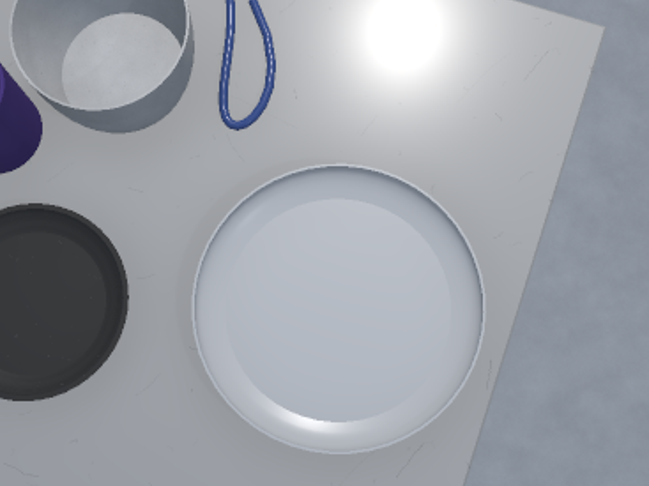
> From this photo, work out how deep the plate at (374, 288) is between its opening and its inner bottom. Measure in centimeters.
1.6
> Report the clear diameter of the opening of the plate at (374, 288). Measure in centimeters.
19.9
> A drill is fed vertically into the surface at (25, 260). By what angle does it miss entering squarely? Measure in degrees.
0
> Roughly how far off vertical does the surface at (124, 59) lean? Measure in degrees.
90
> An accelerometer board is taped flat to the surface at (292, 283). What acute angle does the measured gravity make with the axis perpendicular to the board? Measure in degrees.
0
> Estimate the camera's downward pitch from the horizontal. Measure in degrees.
78
